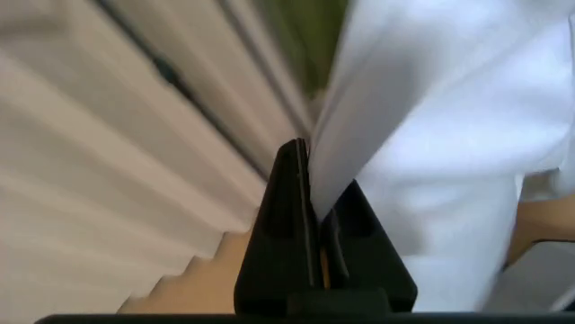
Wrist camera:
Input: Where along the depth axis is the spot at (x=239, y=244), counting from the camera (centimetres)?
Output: 128.0 centimetres.
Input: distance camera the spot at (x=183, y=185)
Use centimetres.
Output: The depth is 94.8 centimetres.
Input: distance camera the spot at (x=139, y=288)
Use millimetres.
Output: 1266 millimetres, roughly.
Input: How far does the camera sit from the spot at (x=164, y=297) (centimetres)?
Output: The depth is 130.7 centimetres.
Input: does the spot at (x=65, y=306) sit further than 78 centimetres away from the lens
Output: yes
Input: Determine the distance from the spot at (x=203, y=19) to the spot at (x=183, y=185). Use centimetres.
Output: I get 51.1 centimetres.
